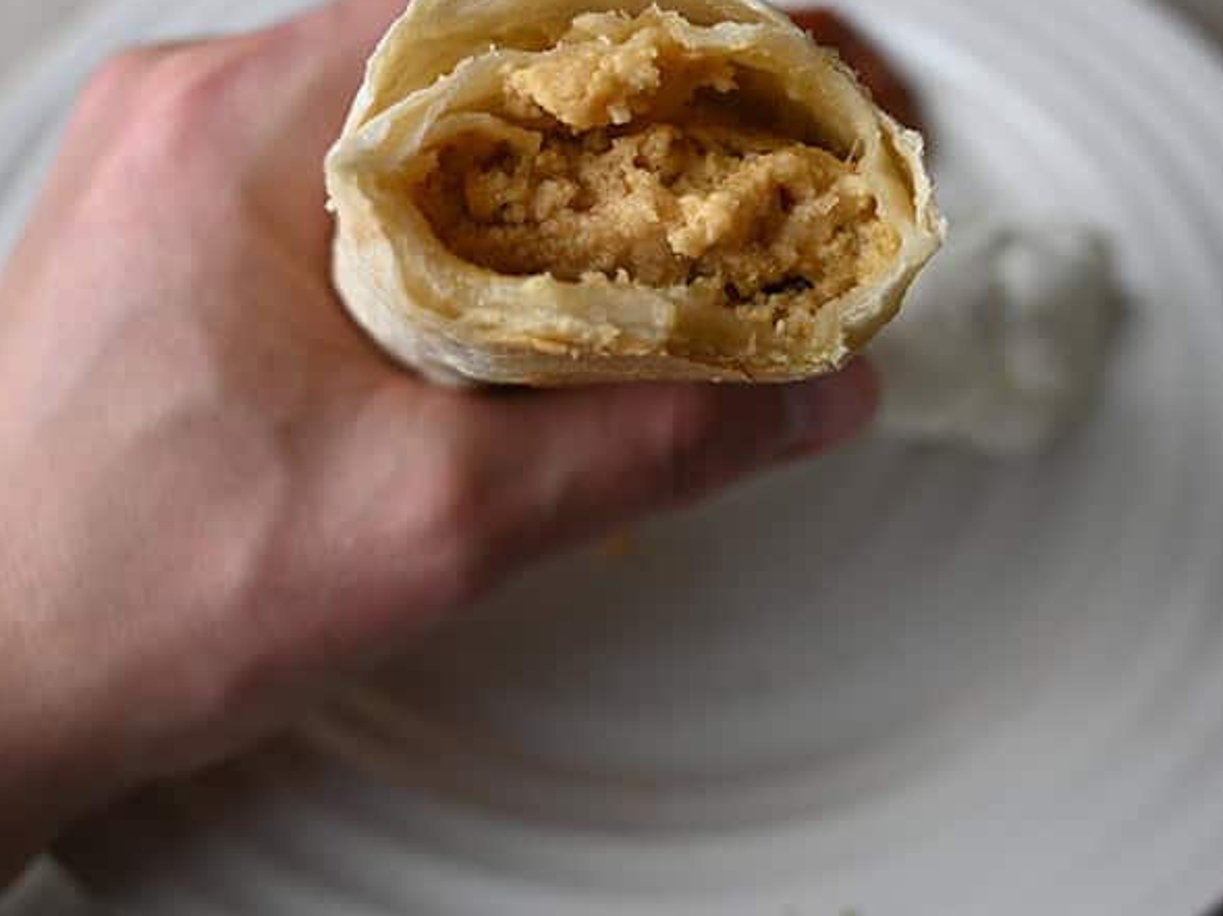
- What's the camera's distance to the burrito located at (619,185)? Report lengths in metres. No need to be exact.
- 0.21 metres
